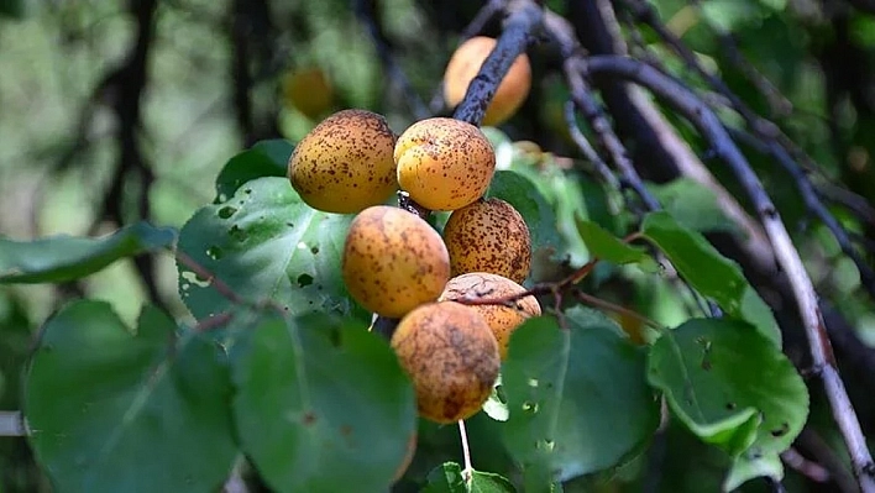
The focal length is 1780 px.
**teleop here, will the leaf with holes at pixel (266, 251) fit between the pads at 2 inches open? (Y/N)**
N.

**3 inches: is the ripe apricot at pixel (448, 360) wider than that? (Y/N)**
N.

**Looking at this photo, is the ripe apricot at pixel (448, 360) or the leaf with holes at pixel (266, 251) farther from where the picture was taken?**
The leaf with holes.

**How long is the cluster of apricots at pixel (418, 250) please? Roughly is fine.**
4 inches.

